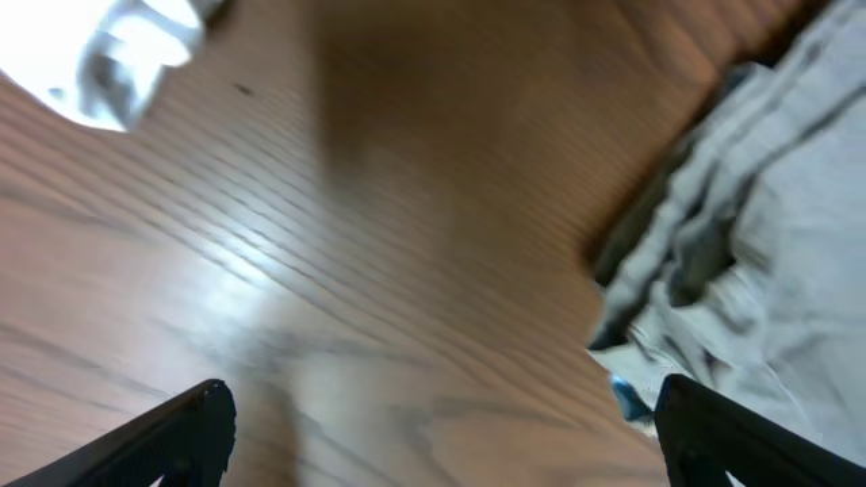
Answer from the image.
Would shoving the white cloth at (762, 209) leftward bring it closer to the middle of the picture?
yes
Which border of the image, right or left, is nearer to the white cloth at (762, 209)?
right
